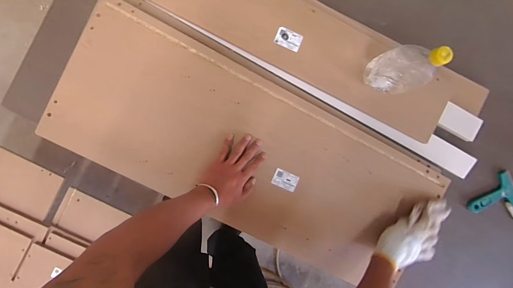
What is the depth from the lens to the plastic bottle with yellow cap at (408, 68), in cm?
57.6
